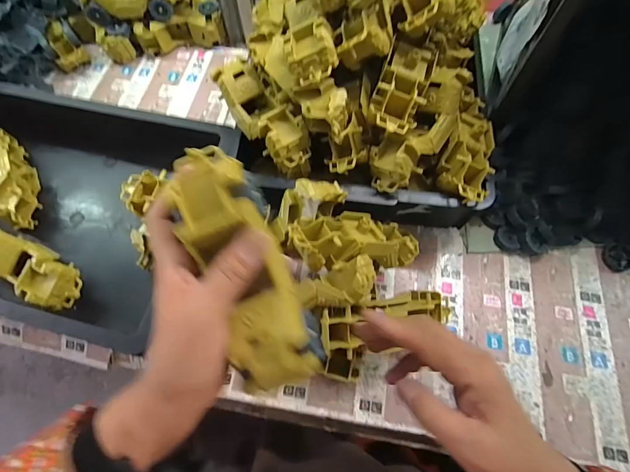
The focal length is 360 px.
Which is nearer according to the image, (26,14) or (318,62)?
(318,62)

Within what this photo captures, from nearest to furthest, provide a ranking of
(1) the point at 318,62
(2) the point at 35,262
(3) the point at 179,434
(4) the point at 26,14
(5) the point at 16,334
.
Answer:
1. (3) the point at 179,434
2. (1) the point at 318,62
3. (2) the point at 35,262
4. (5) the point at 16,334
5. (4) the point at 26,14

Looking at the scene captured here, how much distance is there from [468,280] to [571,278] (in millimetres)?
140

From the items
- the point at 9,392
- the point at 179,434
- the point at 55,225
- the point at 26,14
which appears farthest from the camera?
the point at 9,392

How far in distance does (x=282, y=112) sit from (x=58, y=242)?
389mm

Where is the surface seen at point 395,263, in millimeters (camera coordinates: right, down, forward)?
(99, 35, 445)

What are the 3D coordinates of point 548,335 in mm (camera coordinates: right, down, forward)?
(304, 130, 476)

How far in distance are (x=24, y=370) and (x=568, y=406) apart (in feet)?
4.63

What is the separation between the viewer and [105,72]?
665mm

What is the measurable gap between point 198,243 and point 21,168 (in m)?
0.48

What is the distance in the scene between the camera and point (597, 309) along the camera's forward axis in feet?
1.59

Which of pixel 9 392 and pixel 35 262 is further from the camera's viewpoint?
pixel 9 392

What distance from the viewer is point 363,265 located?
0.38m

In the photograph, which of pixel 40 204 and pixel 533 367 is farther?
pixel 40 204

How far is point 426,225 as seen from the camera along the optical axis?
0.55 metres

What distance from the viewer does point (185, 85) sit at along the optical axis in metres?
0.64

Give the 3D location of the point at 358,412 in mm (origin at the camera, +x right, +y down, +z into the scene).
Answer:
(53, 216, 437)

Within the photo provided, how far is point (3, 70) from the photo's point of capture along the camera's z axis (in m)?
0.58

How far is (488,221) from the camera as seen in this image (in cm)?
53.9

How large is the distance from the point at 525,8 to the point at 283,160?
0.46 m

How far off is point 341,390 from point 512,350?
0.748 feet

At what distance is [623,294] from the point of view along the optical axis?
0.49 metres

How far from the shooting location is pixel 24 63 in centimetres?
61.1
